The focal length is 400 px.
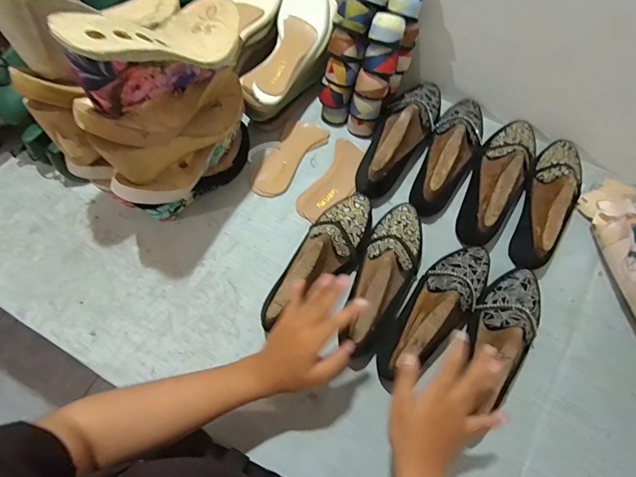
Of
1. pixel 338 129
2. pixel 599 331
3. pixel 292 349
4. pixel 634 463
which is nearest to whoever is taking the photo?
pixel 292 349

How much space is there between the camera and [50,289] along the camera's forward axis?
23.18 inches

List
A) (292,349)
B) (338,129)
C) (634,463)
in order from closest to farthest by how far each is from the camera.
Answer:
1. (292,349)
2. (634,463)
3. (338,129)

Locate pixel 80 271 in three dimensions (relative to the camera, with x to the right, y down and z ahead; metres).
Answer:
(-0.361, 0.050, 0.604)

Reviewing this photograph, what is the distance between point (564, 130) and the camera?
673 mm

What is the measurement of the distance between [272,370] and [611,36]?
63.8cm

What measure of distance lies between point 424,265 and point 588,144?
0.329m

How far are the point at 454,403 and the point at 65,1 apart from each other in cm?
56.0

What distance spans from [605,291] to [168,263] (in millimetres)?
665

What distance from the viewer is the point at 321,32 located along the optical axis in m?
0.670

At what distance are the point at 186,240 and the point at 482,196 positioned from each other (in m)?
0.464

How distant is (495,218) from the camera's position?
0.577 meters

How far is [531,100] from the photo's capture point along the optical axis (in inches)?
26.47

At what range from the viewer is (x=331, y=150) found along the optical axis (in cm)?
69.9

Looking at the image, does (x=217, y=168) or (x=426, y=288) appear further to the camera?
(x=217, y=168)

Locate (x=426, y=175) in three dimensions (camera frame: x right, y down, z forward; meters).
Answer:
(0.168, -0.096, 0.631)

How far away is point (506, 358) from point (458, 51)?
1.589 ft

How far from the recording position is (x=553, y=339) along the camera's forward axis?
0.582 meters

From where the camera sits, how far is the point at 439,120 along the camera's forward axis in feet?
2.258

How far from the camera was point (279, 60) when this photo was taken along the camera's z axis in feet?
2.163

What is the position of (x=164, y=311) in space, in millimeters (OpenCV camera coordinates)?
(-225, 108, 583)

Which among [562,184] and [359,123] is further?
[359,123]

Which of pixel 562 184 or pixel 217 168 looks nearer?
pixel 562 184
